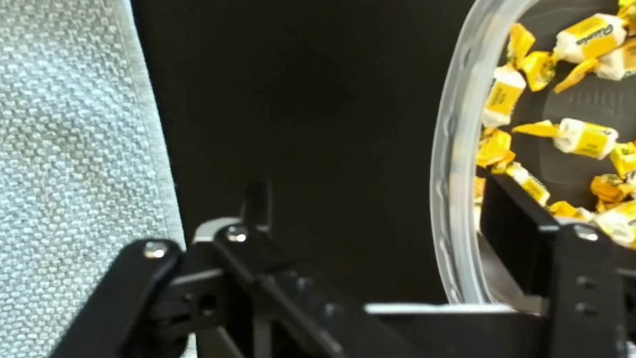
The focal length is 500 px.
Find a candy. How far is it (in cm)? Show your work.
Position in the image: (580, 138)
Edges: (524, 124), (613, 146)
Apparent size = sqrt((613 - 524)**2 + (146 - 124)**2) = 92 px
True size ~ 4.0 cm
Depth = focal length * true size / apparent size = 500 * 4.0 / 92 = 21.7 cm
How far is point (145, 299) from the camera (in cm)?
9.7
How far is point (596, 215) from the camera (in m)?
0.233
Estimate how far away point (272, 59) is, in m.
0.217
